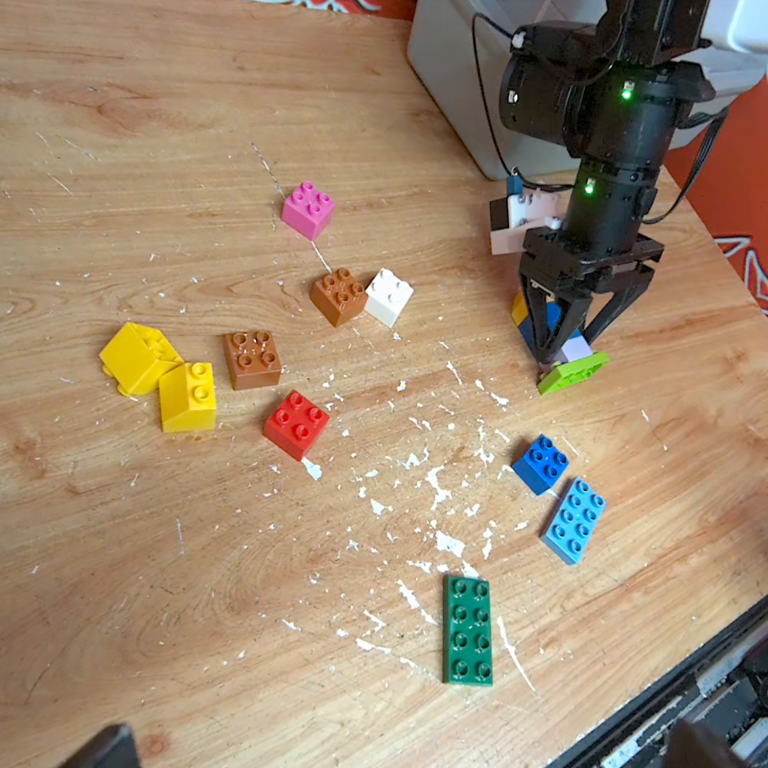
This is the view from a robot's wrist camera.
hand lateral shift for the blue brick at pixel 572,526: Right by 138 mm.
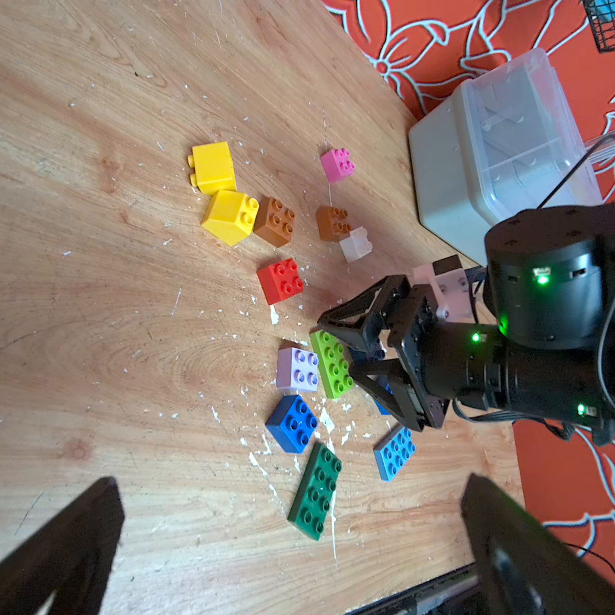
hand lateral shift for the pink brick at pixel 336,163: Right by 59 mm.
